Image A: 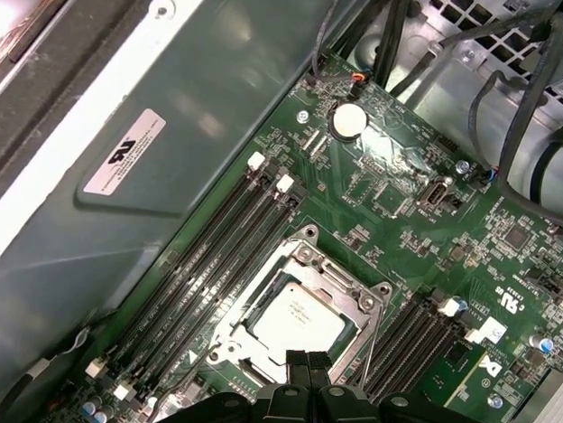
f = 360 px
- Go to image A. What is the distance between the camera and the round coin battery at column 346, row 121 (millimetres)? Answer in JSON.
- {"result_mm": 212}
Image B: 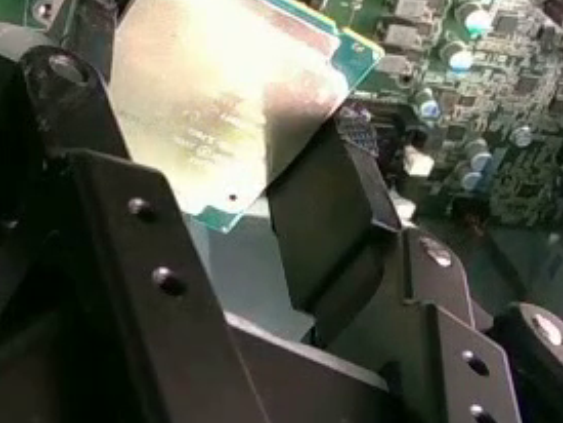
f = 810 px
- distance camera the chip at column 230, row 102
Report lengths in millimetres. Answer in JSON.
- {"result_mm": 140}
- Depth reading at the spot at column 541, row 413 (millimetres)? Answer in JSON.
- {"result_mm": 114}
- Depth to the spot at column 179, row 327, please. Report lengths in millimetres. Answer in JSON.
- {"result_mm": 76}
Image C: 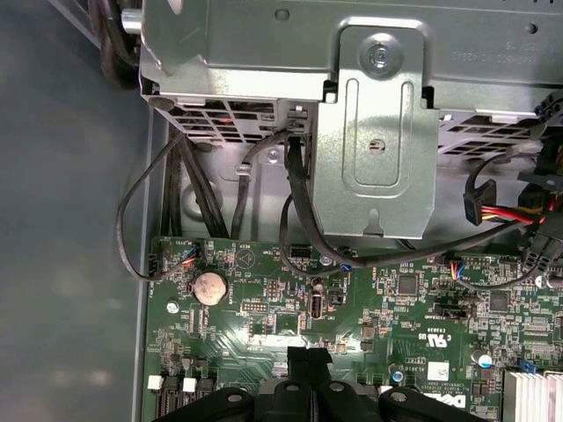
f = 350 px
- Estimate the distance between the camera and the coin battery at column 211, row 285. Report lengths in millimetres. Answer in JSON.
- {"result_mm": 212}
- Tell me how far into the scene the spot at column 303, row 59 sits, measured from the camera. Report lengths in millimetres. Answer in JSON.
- {"result_mm": 139}
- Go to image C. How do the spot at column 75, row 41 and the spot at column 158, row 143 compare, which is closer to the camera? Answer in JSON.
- {"result": "spot at column 75, row 41"}
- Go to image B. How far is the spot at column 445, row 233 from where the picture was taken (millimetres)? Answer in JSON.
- {"result_mm": 326}
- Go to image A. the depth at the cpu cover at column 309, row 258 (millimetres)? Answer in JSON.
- {"result_mm": 208}
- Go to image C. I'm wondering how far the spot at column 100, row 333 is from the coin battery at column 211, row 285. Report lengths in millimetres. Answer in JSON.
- {"result_mm": 66}
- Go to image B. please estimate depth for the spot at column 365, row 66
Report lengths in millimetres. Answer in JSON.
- {"result_mm": 147}
